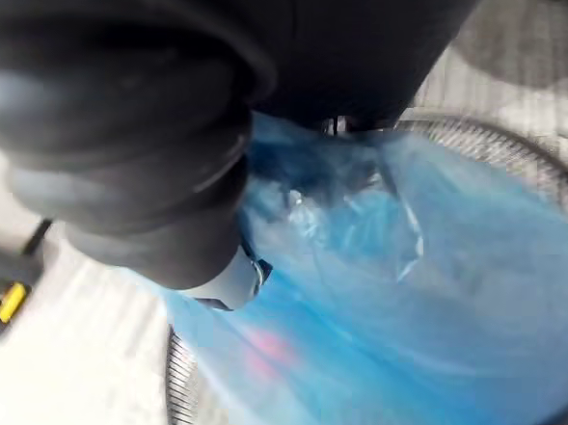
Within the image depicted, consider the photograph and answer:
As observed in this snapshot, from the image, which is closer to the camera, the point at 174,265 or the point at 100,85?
the point at 100,85

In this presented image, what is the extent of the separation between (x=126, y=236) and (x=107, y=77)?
1.35 inches

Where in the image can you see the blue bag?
(436, 294)

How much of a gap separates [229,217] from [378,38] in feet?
0.169

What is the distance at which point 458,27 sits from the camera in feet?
0.219

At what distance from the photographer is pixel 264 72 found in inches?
2.42

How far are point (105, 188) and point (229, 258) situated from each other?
0.038 meters

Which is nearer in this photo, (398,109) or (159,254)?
(159,254)

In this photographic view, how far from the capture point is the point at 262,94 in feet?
0.223

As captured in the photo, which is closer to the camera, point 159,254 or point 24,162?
point 24,162

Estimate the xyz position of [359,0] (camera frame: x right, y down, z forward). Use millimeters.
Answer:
(14, -38, 54)

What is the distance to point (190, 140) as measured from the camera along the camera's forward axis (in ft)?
0.176

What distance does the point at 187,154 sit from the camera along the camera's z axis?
0.176 feet

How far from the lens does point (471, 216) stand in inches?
4.42

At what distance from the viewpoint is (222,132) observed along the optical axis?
0.184 ft

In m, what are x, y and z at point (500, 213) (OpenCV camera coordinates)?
(0.083, 0.000, 0.114)

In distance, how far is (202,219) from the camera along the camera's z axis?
66 millimetres

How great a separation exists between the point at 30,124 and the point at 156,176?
19mm
